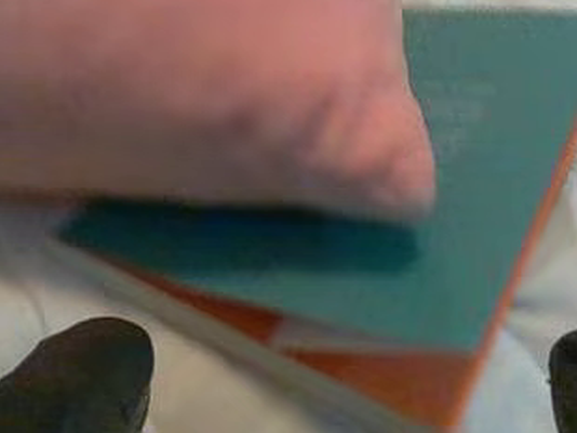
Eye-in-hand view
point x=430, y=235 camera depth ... 245 millimetres
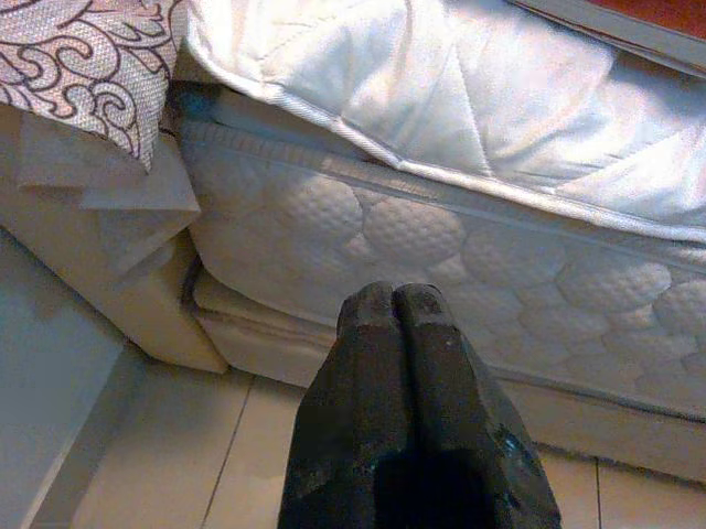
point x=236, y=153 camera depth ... 316 millimetres
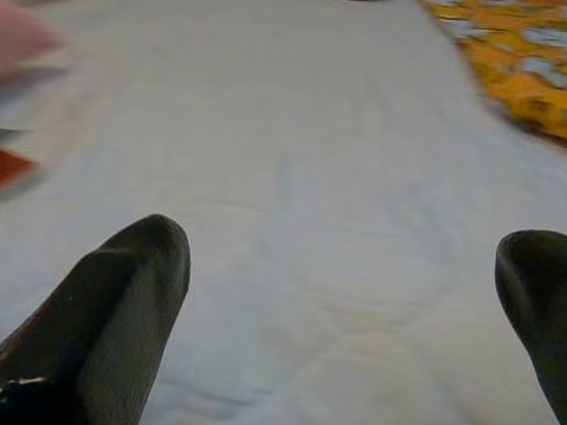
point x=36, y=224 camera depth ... 366 millimetres
